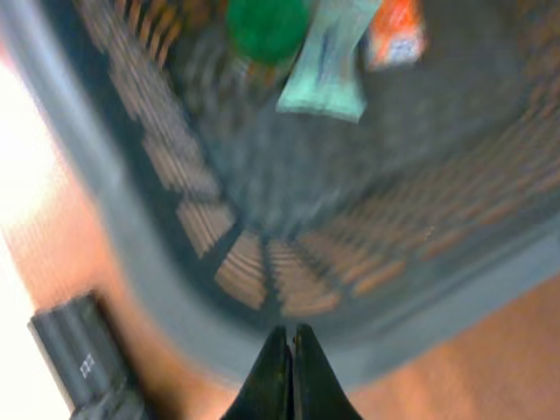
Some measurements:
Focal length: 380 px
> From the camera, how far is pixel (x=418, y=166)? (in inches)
Roughly 16.3 in
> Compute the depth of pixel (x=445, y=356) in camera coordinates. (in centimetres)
Roughly 43.1 cm
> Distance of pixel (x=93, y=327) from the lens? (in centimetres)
Roughly 37.1 cm
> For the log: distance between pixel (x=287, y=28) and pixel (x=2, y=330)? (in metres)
Roughly 0.393 m
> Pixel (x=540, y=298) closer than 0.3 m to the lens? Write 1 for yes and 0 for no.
0
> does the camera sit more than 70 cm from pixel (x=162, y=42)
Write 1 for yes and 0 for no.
0
